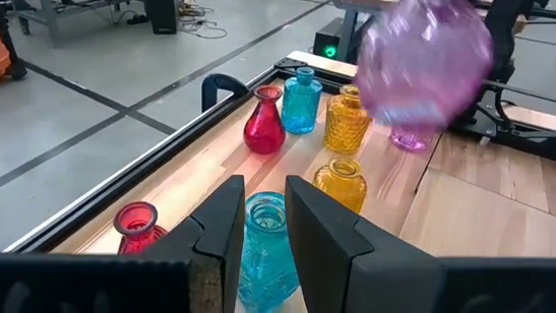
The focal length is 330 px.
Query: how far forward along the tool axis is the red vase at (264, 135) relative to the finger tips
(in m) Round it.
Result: 0.39
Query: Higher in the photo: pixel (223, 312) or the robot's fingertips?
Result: the robot's fingertips
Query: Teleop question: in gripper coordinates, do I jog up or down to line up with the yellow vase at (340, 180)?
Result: down
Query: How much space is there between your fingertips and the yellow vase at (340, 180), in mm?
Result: 273
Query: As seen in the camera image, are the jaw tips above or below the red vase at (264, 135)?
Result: below
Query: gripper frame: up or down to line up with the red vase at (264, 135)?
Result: down
